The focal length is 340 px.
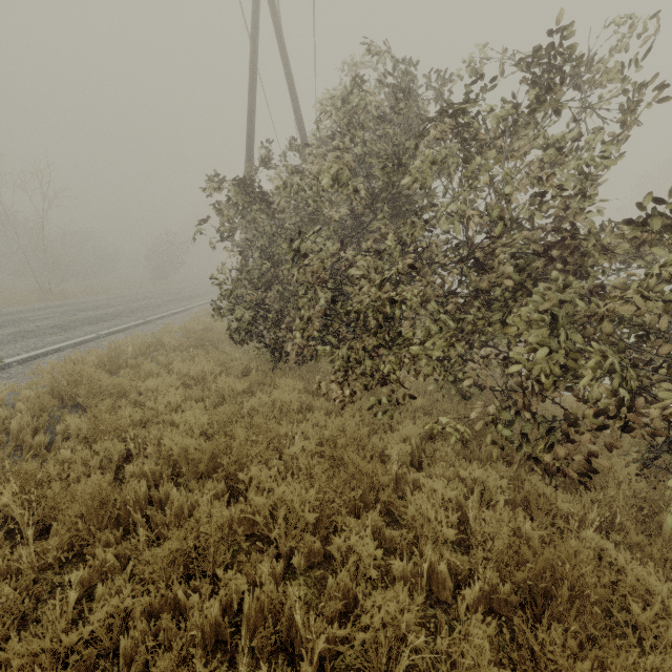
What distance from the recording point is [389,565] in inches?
126

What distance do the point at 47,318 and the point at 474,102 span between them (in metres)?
15.8

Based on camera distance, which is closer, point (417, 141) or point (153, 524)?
point (153, 524)

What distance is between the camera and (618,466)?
12.7ft

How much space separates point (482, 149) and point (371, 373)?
3058mm

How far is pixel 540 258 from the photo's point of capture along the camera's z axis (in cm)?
444

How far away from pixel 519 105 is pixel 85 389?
7.54 m

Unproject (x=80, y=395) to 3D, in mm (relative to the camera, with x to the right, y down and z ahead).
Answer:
(-4417, 1025, 5805)

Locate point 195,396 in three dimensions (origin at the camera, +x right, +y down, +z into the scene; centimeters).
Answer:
(-265, 114, 636)

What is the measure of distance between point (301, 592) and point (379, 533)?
4.55 feet

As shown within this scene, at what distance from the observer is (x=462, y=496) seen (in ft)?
12.3

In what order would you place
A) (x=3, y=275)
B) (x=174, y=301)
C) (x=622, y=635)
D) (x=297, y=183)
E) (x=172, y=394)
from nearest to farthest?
1. (x=622, y=635)
2. (x=297, y=183)
3. (x=172, y=394)
4. (x=174, y=301)
5. (x=3, y=275)

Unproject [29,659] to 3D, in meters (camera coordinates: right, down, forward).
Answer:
(-1.90, 2.01, 2.09)

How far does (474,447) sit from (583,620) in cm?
221

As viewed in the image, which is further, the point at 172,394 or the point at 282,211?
the point at 282,211

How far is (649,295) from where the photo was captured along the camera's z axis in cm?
316

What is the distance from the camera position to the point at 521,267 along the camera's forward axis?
3.78 metres

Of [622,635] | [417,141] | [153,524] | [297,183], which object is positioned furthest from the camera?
[297,183]

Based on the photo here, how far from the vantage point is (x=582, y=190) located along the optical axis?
12.3 ft

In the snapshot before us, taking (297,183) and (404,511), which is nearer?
(404,511)

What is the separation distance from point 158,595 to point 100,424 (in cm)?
291

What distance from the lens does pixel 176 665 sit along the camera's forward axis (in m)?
2.35

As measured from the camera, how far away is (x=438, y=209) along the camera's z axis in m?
5.05
